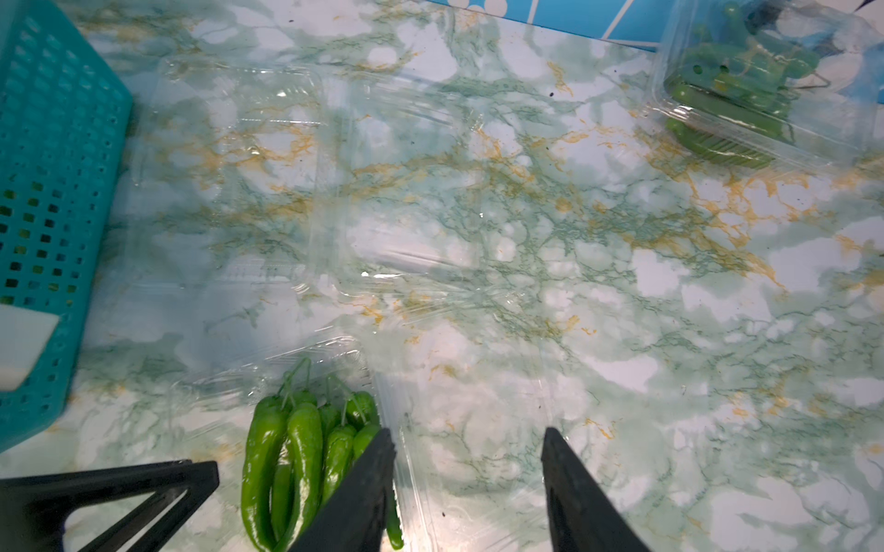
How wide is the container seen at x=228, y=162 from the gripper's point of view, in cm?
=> 16.5 cm
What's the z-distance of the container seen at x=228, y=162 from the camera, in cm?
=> 28.6 cm
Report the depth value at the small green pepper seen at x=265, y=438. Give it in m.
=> 0.218 m
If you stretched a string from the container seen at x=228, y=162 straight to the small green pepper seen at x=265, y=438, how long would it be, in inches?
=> 9.0 in
